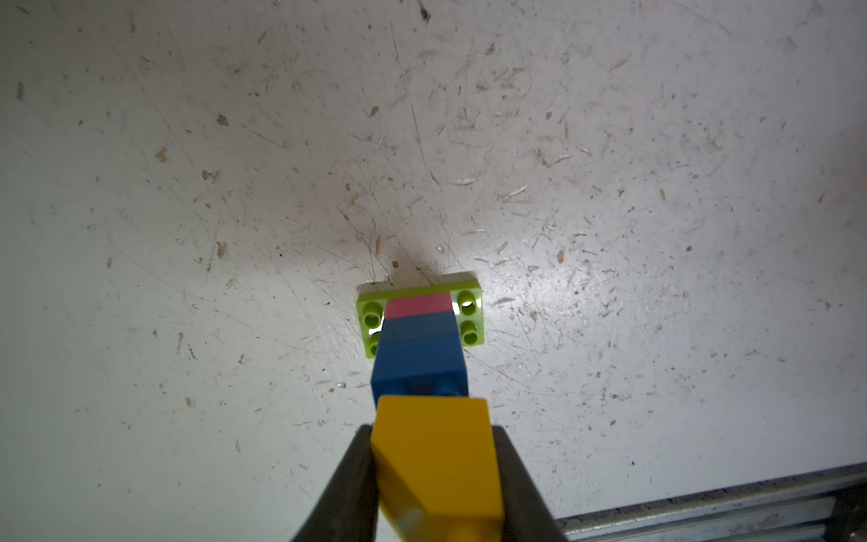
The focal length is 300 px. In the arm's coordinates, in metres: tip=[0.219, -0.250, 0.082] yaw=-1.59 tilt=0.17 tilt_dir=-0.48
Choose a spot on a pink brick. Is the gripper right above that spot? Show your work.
Pink brick: pixel (418, 305)
Where the gripper would land: (421, 326)
Gap right in the picture ≈ -0.002 m
Gap up in the picture ≈ 0.020 m
Picture right, in the arm's axes = (cos(yaw), sin(yaw)) = (cos(-1.59), sin(-1.59)) = (-0.019, -1.000)
Picture up, in the arm's axes = (-sin(yaw), cos(yaw)) = (1.000, -0.019)
Move = gap right · picture right + gap up · picture up = -0.002 · (-0.019, -1.000) + 0.020 · (1.000, -0.019) = (0.020, 0.002) m
Target = tip + move = (0.219, -0.250) + (0.020, 0.002) = (0.239, -0.248) m
Length of the move = √(0.020² + 0.002²) = 0.02010 m
Lined up (within 0.02 m)? 0.02010 ≥ 0.02, so no
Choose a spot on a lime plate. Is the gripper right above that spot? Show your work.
Lime plate: pixel (469, 301)
Where the gripper would land: (421, 326)
Gap right in the picture ≈ 0.024 m
Gap up in the picture ≈ 0.017 m
Picture right, in the arm's axes = (cos(yaw), sin(yaw)) = (cos(-1.59), sin(-1.59)) = (-0.019, -1.000)
Picture up, in the arm's axes = (-sin(yaw), cos(yaw)) = (1.000, -0.019)
Move = gap right · picture right + gap up · picture up = 0.024 · (-0.019, -1.000) + 0.017 · (1.000, -0.019) = (0.017, -0.024) m
Target = tip + move = (0.219, -0.250) + (0.017, -0.024) = (0.236, -0.274) m
Length of the move = √(0.017² + (-0.024)²) = 0.029 m
Lined up (within 0.02 m)? 0.029 ≥ 0.02, so no
